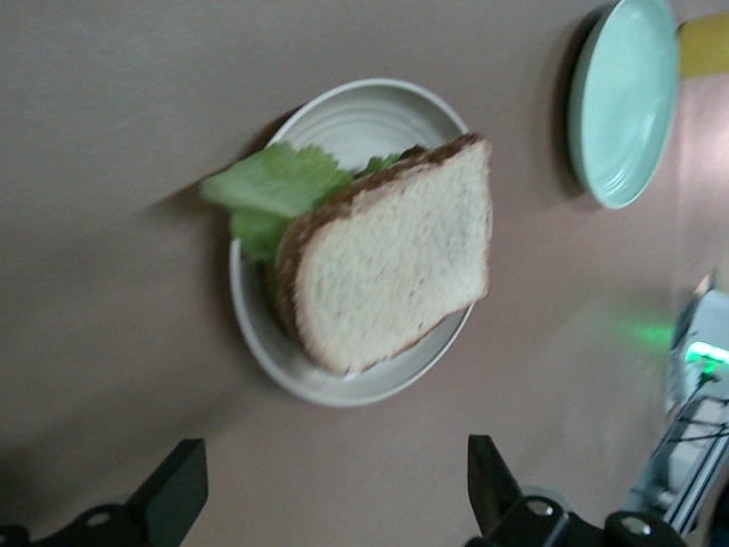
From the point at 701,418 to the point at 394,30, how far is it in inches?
36.14

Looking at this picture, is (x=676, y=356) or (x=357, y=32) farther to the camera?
(x=676, y=356)

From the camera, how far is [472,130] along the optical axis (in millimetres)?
334

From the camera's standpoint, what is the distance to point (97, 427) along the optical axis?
0.212 m

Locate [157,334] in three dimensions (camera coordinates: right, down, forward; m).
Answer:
(-0.106, 0.028, 0.222)

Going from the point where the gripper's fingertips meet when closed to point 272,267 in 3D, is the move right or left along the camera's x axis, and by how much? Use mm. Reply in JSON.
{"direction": "left", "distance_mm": 38}

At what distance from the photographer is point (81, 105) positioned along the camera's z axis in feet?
0.599

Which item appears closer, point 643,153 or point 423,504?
point 423,504

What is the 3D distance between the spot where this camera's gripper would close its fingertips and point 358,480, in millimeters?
194

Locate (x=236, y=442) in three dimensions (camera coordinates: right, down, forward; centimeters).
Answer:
(-7.9, 9.8, 26.2)

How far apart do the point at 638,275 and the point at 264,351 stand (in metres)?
0.554

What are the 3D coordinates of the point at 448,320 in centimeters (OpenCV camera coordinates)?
(6.0, 3.2, 33.1)

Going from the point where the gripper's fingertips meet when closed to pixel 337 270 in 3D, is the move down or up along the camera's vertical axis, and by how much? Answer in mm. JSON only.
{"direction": "up", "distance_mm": 66}

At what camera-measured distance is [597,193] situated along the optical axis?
0.427 m

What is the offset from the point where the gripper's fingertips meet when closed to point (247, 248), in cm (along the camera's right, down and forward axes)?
(-4.9, -7.7, 5.4)

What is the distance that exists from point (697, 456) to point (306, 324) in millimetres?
961

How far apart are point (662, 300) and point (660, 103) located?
1.071 feet

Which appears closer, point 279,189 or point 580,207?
point 279,189

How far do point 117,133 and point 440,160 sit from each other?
155mm

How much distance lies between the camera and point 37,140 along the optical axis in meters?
0.176

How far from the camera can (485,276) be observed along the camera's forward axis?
28.2 cm

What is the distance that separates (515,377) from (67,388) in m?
0.382

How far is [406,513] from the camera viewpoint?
0.380 m

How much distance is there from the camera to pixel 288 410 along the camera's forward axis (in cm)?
28.2

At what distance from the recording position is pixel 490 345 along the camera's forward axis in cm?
40.8

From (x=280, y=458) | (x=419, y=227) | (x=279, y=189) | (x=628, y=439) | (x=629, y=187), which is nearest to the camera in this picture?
(x=279, y=189)

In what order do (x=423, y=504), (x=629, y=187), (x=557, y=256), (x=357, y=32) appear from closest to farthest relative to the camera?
(x=357, y=32) < (x=423, y=504) < (x=557, y=256) < (x=629, y=187)
